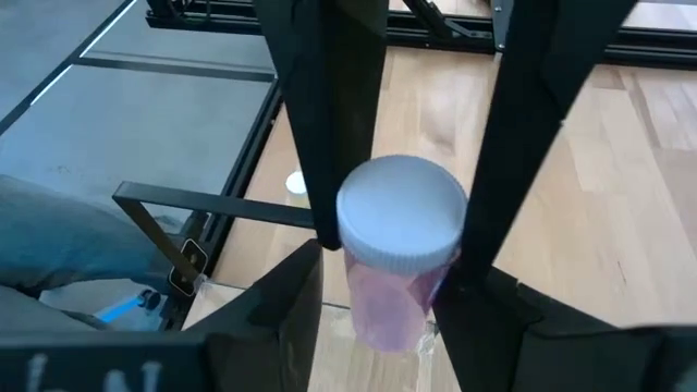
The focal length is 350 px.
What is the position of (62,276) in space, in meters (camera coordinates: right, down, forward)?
(-0.544, 0.158, 0.673)

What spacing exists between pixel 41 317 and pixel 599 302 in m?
0.811

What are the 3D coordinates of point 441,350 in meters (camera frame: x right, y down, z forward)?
(0.083, 0.136, 0.306)

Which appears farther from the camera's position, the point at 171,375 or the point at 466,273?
the point at 466,273

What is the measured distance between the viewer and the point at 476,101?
0.487 metres

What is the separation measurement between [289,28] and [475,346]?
0.079m

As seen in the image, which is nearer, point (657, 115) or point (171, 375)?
point (171, 375)

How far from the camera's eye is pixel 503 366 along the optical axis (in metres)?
0.070

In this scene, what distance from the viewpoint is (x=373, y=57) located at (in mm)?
90

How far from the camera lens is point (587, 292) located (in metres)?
0.332

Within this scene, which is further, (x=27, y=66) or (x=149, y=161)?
(x=27, y=66)

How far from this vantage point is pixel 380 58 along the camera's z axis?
95mm

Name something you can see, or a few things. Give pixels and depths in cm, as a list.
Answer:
- white cap [398,235]: 6.7 cm

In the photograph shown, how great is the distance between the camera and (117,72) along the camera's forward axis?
70.65 inches

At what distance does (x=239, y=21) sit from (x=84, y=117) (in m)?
1.443

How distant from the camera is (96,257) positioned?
68.2cm

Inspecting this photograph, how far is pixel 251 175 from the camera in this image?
433 millimetres

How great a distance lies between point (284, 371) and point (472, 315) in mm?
45
